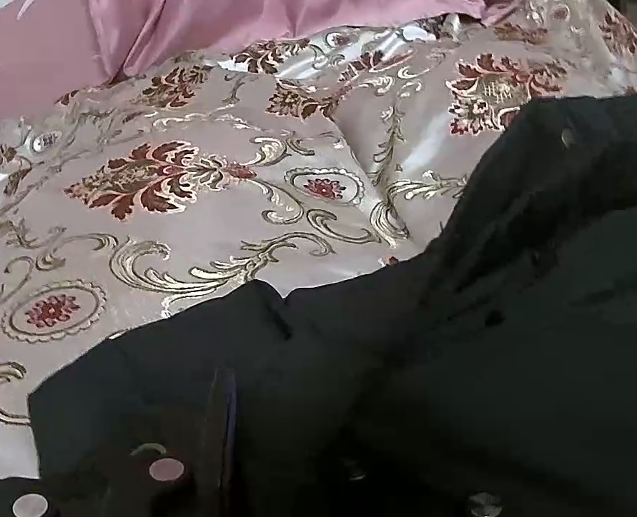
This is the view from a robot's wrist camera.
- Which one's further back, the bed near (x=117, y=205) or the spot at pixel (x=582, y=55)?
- the spot at pixel (x=582, y=55)
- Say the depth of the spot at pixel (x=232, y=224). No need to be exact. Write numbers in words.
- three hundred fifty-one millimetres
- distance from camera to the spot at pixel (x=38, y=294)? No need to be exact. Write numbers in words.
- two hundred sixty-nine millimetres
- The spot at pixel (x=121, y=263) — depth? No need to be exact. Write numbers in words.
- two hundred ninety-five millimetres
